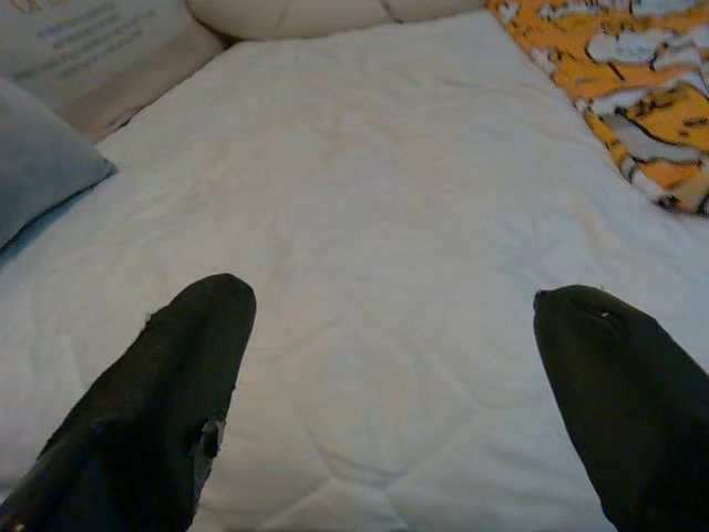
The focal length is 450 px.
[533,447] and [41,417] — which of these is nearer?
[533,447]

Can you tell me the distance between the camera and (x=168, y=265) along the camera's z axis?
44.3 cm

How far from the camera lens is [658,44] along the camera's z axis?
695mm

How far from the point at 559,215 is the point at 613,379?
384 millimetres

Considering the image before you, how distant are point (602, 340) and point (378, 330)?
0.279 metres

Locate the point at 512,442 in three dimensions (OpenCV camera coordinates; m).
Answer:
(0.097, 0.111, 0.290)

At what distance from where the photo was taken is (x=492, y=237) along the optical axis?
413 mm

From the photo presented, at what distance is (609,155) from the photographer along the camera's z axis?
19.46 inches

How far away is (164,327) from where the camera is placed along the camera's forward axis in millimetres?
73

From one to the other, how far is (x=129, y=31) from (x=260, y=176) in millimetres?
571

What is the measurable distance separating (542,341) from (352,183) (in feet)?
1.433

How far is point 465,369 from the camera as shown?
1.049 ft

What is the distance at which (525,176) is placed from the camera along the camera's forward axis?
18.94 inches

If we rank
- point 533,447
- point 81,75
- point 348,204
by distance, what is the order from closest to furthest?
1. point 533,447
2. point 348,204
3. point 81,75

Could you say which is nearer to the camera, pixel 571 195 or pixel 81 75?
pixel 571 195

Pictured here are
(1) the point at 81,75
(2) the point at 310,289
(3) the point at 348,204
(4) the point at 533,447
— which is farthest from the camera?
(1) the point at 81,75

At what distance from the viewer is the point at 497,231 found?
418 millimetres

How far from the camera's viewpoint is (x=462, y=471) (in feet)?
0.948

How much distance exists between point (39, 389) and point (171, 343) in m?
0.375

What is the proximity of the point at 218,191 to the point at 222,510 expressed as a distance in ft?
1.173

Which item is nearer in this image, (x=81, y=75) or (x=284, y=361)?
(x=284, y=361)

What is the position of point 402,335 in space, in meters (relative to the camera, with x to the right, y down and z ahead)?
(0.032, 0.051, 0.346)

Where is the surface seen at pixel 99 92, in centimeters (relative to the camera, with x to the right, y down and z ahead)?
(-45.9, -30.8, 79.3)
